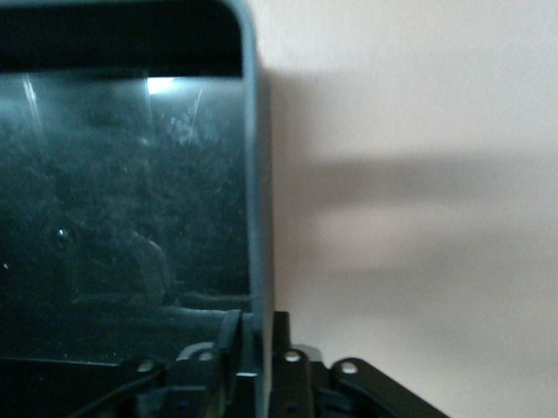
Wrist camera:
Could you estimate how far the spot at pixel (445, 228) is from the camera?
~21.7 cm
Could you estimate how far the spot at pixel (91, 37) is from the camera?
~16.1 cm
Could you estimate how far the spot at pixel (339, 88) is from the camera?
~20.7 cm
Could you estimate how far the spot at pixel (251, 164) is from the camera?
~12.0 cm
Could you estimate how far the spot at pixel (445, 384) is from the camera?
~24.2 cm
